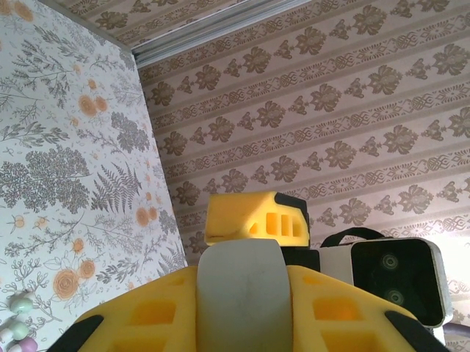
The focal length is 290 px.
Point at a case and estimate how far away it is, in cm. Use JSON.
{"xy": [243, 293], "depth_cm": 7.4}
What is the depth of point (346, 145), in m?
0.680
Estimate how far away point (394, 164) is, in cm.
65.8
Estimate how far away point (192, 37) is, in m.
0.730
